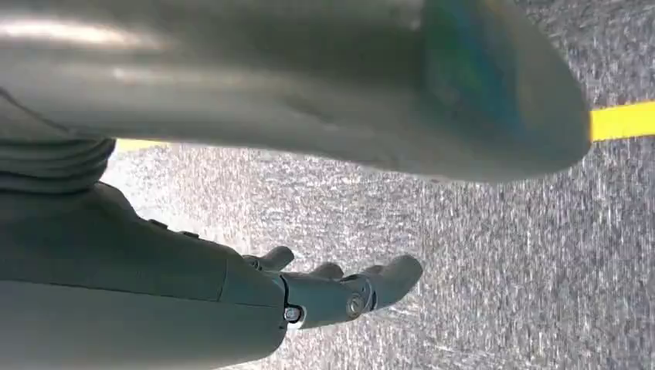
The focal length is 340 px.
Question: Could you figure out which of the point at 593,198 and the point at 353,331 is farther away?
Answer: the point at 353,331

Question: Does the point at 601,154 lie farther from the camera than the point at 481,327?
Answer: nope

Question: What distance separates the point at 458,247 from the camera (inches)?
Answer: 27.7 inches

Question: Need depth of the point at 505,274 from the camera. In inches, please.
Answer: 25.3 inches

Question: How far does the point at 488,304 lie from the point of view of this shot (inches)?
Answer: 25.9 inches

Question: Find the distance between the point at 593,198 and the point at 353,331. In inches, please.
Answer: 23.4 inches

